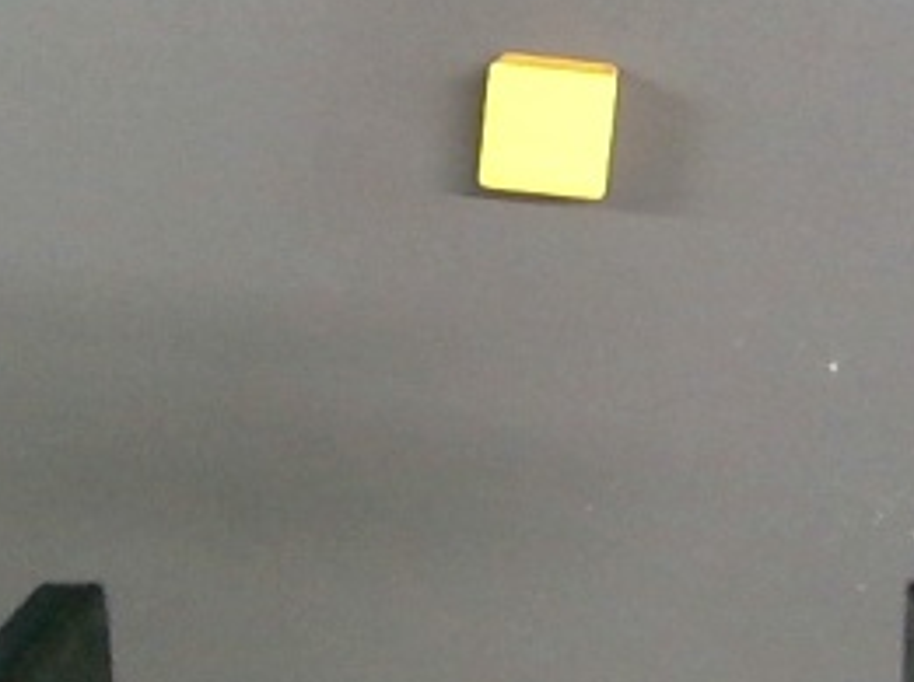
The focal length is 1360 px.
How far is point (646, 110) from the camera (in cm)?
58.0
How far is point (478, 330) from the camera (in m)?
0.596
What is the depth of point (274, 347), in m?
0.601
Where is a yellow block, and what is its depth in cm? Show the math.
Position in the image: (548, 110)
Endpoints: (541, 192), (556, 57)
Size in pixels = sqrt((556 - 541)^2 + (192 - 57)^2) = 136 px
Physical size ≈ 5.4 cm
Depth = focal length * physical size / size in pixels = 1360 * 5.4 / 136 = 54.0 cm
